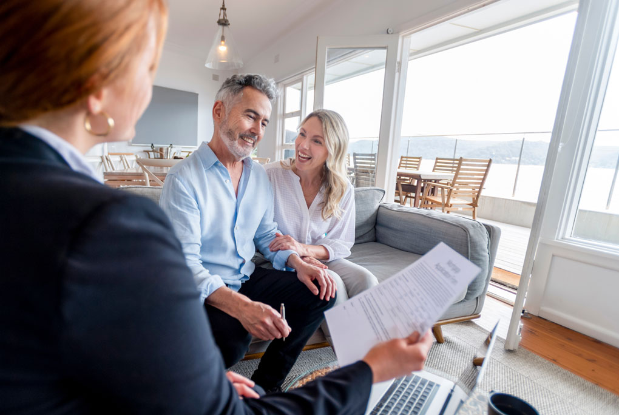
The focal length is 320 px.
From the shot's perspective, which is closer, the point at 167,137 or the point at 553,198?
the point at 553,198

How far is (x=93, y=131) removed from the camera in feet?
1.25

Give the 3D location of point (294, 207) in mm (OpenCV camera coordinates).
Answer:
(-76, -1, 1563)

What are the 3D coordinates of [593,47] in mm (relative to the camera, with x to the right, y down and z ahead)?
(1522, -858, 1707)

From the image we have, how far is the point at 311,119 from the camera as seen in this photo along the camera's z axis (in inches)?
66.0

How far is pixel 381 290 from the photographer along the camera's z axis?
0.61 metres

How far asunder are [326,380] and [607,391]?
1.66 metres

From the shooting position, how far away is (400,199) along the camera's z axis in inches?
175

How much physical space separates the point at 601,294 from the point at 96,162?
653cm

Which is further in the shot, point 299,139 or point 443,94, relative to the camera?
point 443,94

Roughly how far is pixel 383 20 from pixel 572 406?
308 cm

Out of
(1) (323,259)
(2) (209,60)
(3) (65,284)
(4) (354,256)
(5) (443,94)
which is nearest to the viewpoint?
(3) (65,284)

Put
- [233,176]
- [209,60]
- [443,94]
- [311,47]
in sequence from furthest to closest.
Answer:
[443,94]
[311,47]
[209,60]
[233,176]

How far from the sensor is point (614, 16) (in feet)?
5.47

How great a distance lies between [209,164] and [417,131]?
5.81 metres

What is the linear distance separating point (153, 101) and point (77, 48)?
6363 millimetres

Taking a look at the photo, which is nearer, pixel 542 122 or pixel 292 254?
pixel 292 254

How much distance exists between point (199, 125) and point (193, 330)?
6.85 meters

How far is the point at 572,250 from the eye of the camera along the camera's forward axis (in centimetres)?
186

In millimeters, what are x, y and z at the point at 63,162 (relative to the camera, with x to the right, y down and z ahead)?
(-277, -50, 358)

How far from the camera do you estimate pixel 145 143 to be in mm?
6016

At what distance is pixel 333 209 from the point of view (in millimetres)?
1583

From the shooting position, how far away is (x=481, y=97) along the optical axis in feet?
17.7
